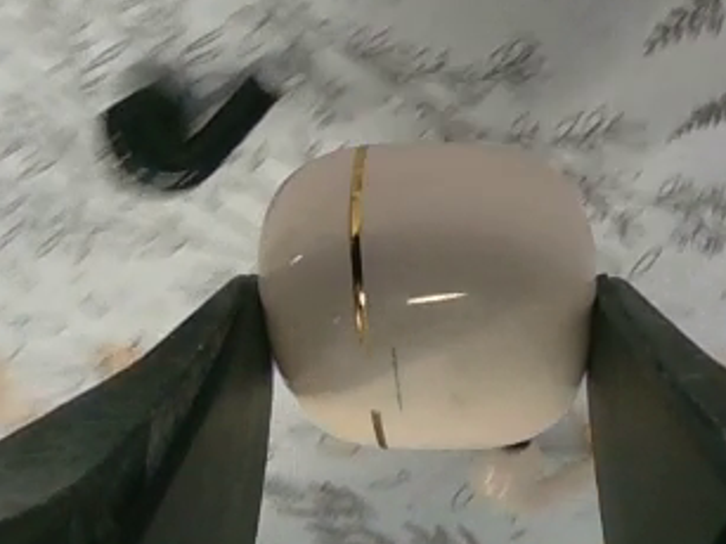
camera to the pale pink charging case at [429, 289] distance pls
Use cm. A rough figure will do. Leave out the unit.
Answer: 12
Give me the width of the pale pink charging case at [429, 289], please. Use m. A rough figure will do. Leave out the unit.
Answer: 0.04
